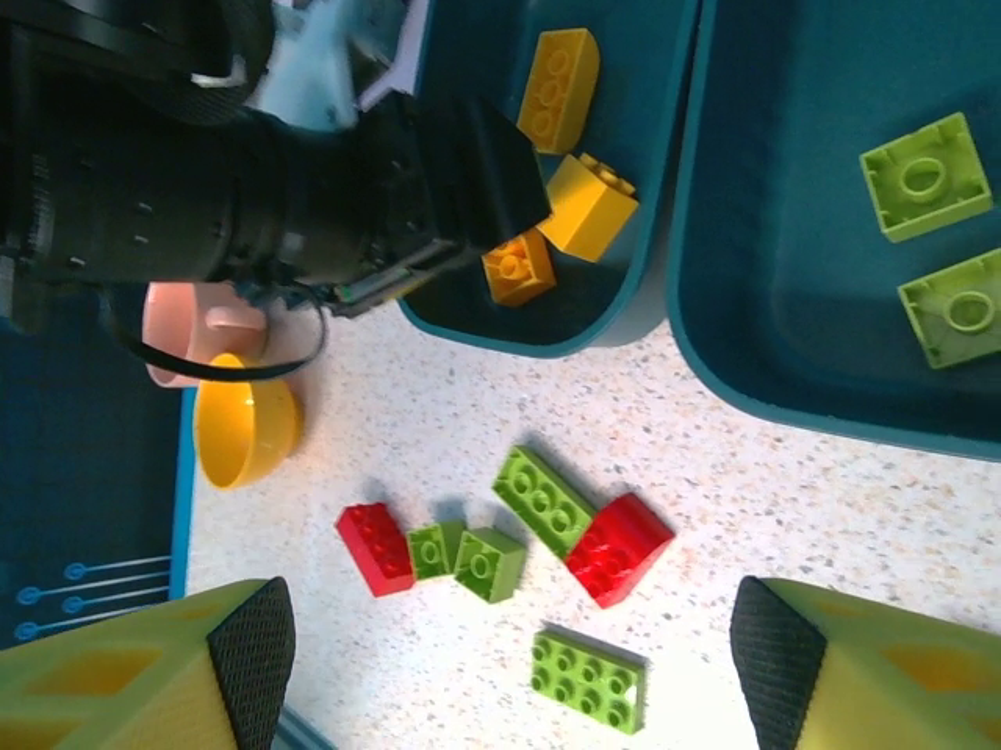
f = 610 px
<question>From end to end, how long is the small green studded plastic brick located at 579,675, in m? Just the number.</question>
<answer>0.06</answer>
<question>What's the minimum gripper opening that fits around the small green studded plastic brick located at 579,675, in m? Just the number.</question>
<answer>0.03</answer>
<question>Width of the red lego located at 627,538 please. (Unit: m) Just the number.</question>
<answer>0.03</answer>
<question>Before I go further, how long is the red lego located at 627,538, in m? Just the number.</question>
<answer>0.05</answer>
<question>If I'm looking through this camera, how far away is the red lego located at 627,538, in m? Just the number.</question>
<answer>0.29</answer>
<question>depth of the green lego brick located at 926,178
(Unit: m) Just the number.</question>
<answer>0.21</answer>
